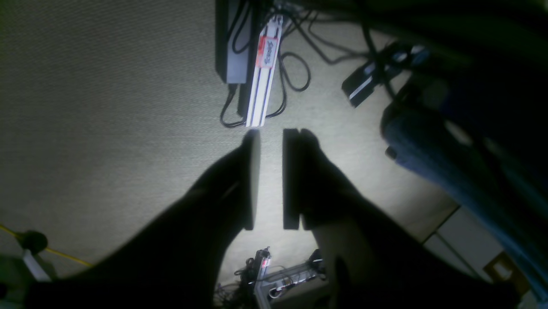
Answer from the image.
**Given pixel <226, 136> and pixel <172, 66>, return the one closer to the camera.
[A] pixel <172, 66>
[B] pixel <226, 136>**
A

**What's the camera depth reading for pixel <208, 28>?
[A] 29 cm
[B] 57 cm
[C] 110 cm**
B

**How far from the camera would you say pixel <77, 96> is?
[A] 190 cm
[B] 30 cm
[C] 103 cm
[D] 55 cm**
D

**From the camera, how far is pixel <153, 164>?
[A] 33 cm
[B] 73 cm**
B

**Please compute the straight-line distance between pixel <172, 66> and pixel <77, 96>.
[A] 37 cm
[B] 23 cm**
B

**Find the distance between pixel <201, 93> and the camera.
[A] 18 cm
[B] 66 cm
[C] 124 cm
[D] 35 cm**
B

